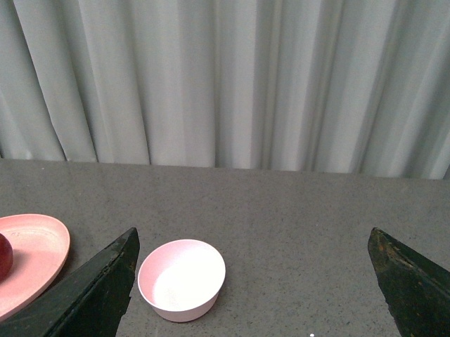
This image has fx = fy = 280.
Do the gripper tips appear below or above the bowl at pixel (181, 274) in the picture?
above
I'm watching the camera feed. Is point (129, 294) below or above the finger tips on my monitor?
below
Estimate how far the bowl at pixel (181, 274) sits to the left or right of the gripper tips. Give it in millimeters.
77 mm left
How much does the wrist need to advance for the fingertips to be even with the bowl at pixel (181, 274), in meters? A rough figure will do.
0.22 m
